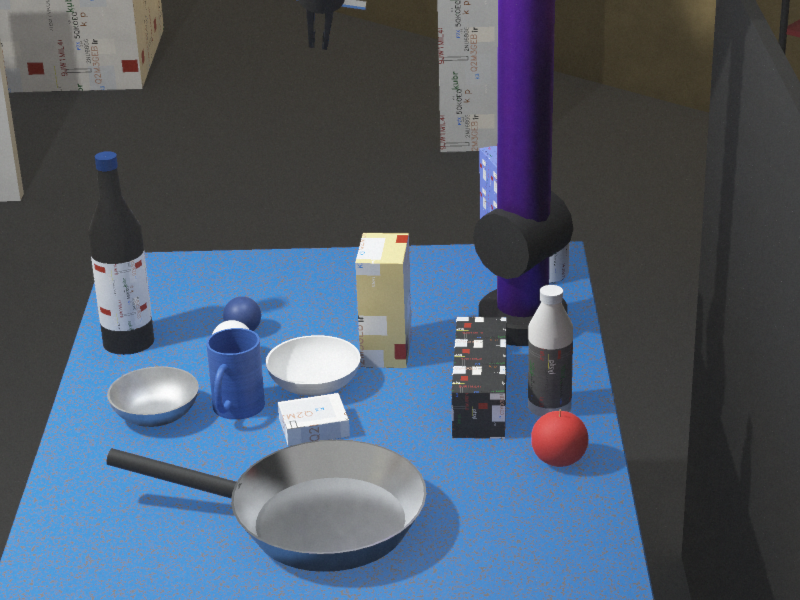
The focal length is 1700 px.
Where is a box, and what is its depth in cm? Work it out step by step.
Location: (313, 419)
Endpoints: (281, 424), (346, 414)
Size in pixels = √((346 − 281)² + (424 − 414)²) = 66 px
Physical size ≈ 8.8 cm
Depth = focal length × physical size / size in pixels = 1700 × 8.8 / 66 = 226.7 cm
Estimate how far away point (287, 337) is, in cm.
252.0
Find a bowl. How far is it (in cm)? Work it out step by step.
Location: (153, 395)
Endpoints: (110, 403), (197, 389)
Size in pixels = √((197 − 110)² + (403 − 389)²) = 88 px
Physical size ≈ 12.0 cm
Depth = focal length × physical size / size in pixels = 1700 × 12.0 / 88 = 231.8 cm
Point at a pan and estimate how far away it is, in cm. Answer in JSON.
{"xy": [312, 500], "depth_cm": 215.1}
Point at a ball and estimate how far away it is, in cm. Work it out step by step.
Location: (243, 312)
Endpoints: (225, 306), (260, 317)
Size in pixels = √((260 − 225)² + (317 − 306)²) = 37 px
Physical size ≈ 5.4 cm
Depth = focal length × physical size / size in pixels = 1700 × 5.4 / 37 = 248.1 cm
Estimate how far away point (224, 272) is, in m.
2.706
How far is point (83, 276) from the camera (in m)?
4.106
